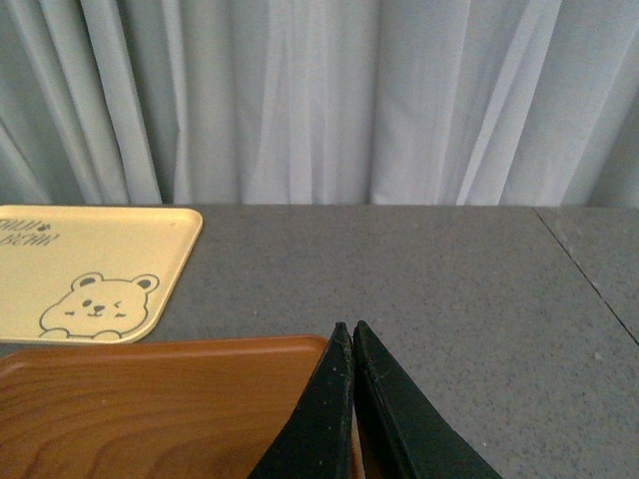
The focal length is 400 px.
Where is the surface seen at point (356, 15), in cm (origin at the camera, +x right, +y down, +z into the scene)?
(4.2, -25.7, 44.3)

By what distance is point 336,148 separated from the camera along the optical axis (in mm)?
537

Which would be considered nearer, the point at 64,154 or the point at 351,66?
the point at 351,66

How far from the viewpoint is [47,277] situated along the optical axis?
1.452 feet

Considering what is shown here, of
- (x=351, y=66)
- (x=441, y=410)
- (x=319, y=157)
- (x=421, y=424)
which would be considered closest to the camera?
(x=421, y=424)

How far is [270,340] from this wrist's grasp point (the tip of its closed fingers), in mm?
270

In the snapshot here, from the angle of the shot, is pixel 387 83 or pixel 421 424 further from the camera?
pixel 387 83

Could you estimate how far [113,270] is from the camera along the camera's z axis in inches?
17.84

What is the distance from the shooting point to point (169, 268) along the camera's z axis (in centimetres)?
45.5

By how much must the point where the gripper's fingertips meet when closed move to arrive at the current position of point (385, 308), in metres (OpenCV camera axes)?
(0.060, 0.044, 0.308)

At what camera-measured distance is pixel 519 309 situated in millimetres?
408

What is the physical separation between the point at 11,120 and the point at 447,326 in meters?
0.596

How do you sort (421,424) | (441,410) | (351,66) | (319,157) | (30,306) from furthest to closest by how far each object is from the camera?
(319,157)
(351,66)
(30,306)
(441,410)
(421,424)

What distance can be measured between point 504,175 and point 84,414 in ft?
1.768

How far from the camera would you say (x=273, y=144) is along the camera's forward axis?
0.510m

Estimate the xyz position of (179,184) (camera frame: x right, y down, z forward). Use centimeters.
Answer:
(-19.8, -8.5, 55.9)

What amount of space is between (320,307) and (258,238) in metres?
0.150

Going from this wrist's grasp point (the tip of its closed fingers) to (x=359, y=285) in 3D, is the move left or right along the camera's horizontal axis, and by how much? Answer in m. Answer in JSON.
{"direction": "right", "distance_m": 0.036}

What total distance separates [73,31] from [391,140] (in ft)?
1.264

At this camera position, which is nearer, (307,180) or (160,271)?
(160,271)

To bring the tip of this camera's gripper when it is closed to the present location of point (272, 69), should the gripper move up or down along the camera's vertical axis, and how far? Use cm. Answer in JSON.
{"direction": "up", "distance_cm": 22.0}

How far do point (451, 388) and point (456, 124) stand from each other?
1.031 ft

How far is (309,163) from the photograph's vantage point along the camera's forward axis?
0.534 metres

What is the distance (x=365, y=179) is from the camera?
56.7 cm

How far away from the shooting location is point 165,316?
398 millimetres

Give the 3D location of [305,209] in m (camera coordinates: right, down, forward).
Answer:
(-0.021, -0.050, 0.571)

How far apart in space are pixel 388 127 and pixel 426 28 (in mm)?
117
